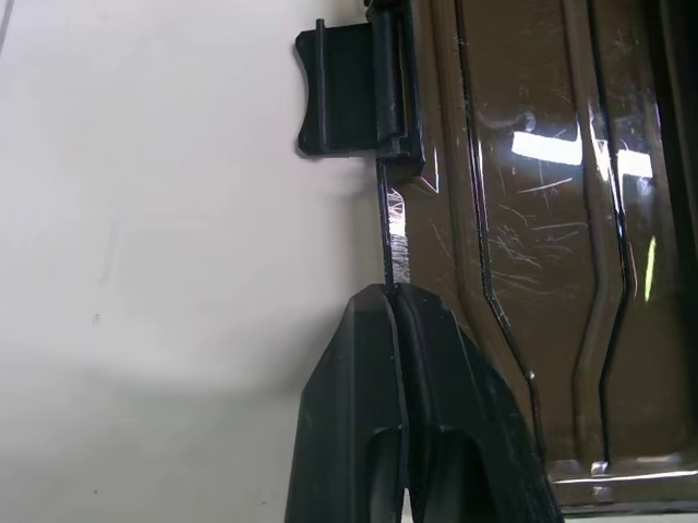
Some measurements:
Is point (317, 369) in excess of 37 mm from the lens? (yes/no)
Yes.
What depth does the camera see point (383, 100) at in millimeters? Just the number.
102
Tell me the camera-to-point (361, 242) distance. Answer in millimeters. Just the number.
108
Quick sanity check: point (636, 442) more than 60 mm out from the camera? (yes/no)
Yes.
